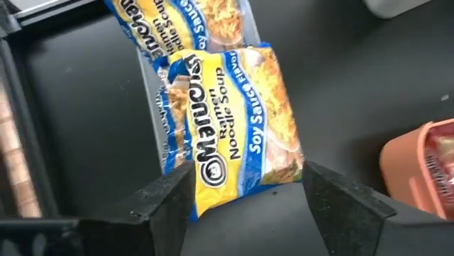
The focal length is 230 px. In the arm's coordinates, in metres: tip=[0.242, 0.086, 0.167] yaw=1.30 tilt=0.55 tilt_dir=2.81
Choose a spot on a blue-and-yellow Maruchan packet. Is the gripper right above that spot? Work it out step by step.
Blue-and-yellow Maruchan packet: pixel (242, 141)
Where the gripper would land: (240, 172)
Gap right in the picture ≈ 0.002 m
Gap up in the picture ≈ 0.022 m
Picture right, in the arm's axes = (cos(yaw), sin(yaw)) = (cos(1.30), sin(1.30)) = (0.267, 0.964)
Picture up, in the arm's axes = (-sin(yaw), cos(yaw)) = (-0.964, 0.267)
Move = gap right × picture right + gap up × picture up = 0.002 × (0.267, 0.964) + 0.022 × (-0.964, 0.267) = (-0.021, 0.008) m
Goal = tip + move = (0.242, 0.086) + (-0.021, 0.008) = (0.221, 0.094) m
Length of the move = √((-0.021)² + 0.008²) = 0.022 m
Lined up (within 0.02 m)? 0.022 ≥ 0.02, so no
